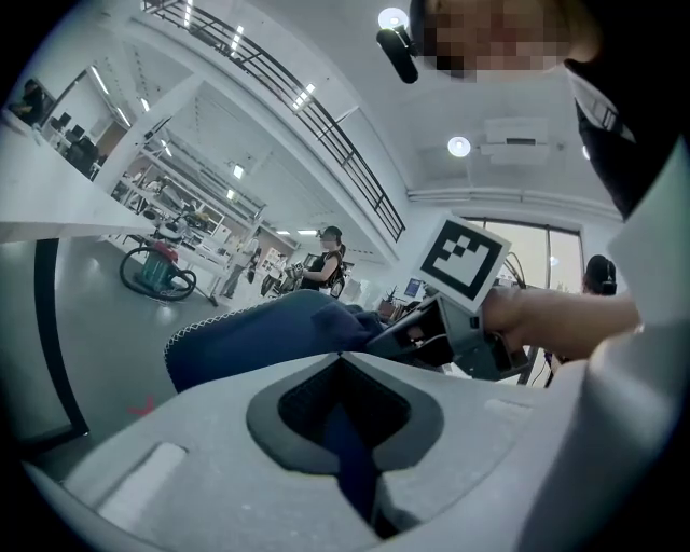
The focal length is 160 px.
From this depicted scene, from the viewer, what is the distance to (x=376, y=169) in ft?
12.362

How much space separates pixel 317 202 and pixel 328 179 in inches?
45.50

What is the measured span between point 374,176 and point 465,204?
8.942ft

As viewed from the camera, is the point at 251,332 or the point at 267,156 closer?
the point at 251,332

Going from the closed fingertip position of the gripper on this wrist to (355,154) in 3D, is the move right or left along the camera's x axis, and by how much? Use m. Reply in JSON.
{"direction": "right", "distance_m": 0.269}

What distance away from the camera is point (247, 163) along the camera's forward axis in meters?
3.158

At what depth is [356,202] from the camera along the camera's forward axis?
119.52 inches

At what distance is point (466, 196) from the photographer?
3550 mm

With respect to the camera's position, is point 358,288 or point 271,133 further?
point 358,288

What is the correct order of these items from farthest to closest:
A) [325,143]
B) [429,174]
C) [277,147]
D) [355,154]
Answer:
[429,174] → [355,154] → [325,143] → [277,147]

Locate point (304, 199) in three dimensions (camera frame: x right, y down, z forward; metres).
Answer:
(-0.953, -1.875, 3.817)

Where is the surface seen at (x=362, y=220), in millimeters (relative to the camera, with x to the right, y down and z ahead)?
(427, -1144, 3320)

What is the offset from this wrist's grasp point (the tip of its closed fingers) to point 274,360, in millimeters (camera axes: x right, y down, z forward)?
(-104, 68, 93)

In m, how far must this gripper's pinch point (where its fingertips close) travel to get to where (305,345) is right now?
0.141

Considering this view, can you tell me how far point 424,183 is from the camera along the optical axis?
15.631ft

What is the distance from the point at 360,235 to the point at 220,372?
383.6 centimetres

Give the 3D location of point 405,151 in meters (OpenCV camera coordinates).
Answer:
(1.858, -3.616, 3.924)

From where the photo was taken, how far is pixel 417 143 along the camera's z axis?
370.2cm

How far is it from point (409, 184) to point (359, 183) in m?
2.196

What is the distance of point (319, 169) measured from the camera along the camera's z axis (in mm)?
2435

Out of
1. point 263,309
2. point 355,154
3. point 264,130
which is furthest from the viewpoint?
point 355,154

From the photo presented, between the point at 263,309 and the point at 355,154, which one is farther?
the point at 355,154

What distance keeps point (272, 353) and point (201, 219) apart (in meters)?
2.379

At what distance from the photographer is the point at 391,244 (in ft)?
13.231

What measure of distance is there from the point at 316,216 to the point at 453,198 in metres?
3.886

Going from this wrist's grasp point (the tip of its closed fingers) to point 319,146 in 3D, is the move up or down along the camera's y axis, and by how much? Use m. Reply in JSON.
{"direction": "up", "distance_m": 2.139}

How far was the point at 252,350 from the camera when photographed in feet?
0.652
